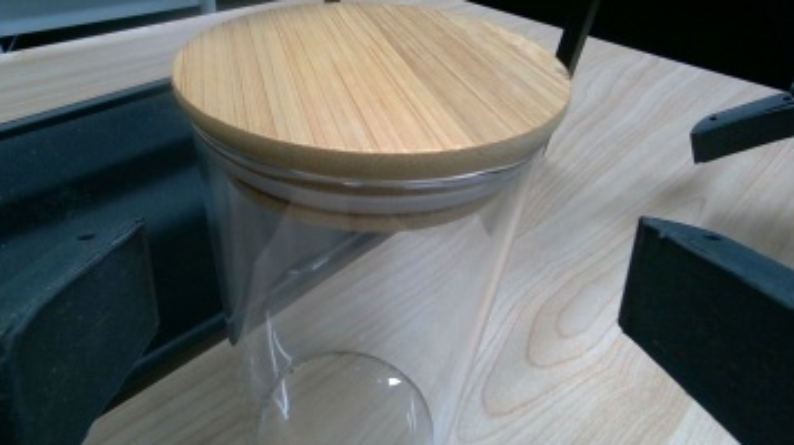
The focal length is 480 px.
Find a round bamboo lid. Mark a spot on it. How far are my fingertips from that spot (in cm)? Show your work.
Where the fingertips would meet: pixel (382, 235), depth ≈ 11.2 cm
Round bamboo lid: pixel (345, 90), depth ≈ 7.3 cm
Forward = object depth - fingertip depth = 7.3 - 11.2 = -3.9 cm
Right of the fingertips ≈ -0.9 cm
Down from the fingertips ≈ -2.4 cm
Total distance = sqrt(forward^2 + right^2 + down^2) = sqrt((-3.9)^2 + (-0.9)^2 + (-2.4)^2) = 4.7 cm
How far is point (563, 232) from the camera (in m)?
0.248
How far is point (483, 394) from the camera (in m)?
0.174
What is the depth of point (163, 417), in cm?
16.3
